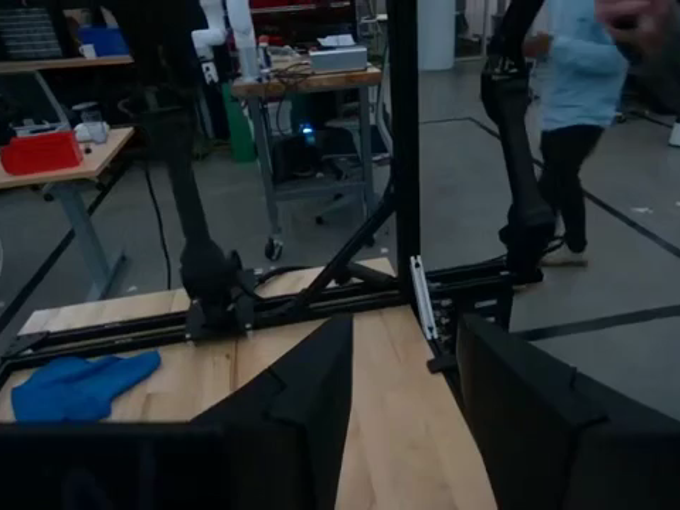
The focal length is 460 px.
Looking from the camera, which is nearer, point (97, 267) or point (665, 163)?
point (97, 267)

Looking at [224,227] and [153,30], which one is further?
[224,227]

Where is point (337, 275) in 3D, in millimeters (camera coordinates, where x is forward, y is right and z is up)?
(993, -3, -44)

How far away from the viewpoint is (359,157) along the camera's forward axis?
3038 millimetres

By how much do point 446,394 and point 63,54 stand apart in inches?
191.63

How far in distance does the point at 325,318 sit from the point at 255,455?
88.1cm

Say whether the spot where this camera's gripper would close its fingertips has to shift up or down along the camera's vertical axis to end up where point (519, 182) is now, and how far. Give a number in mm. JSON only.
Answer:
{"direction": "up", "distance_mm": 157}

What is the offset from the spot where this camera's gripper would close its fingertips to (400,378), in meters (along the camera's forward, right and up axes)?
(0.645, 0.083, -0.185)

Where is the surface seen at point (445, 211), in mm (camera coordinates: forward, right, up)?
(3323, 776, 316)

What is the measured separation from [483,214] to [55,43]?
401.2cm

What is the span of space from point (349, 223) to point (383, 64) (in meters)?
1.10

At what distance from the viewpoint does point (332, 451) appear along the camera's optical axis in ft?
0.26

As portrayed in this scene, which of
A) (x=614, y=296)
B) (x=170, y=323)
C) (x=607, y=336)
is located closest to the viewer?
(x=170, y=323)

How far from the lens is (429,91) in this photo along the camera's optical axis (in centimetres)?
565.9

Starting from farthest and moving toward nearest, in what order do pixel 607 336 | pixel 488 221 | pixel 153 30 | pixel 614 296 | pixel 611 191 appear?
1. pixel 611 191
2. pixel 488 221
3. pixel 614 296
4. pixel 607 336
5. pixel 153 30

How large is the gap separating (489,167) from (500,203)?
2.549ft

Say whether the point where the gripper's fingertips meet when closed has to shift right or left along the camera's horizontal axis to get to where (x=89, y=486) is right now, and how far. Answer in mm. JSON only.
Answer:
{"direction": "left", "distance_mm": 37}

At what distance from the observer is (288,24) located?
378.1cm

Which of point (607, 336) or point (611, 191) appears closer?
point (607, 336)

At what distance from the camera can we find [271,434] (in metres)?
0.05

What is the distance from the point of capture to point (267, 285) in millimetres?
1020

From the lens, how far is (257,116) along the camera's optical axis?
259.0 cm

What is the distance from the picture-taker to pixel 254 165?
458.3 centimetres

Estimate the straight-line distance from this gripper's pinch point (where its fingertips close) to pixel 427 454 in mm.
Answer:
586

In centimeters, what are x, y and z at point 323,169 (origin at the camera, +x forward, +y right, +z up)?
(319.8, -10.8, 59.2)

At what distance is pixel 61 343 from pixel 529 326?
2.08 metres

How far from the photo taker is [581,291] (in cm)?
254.0
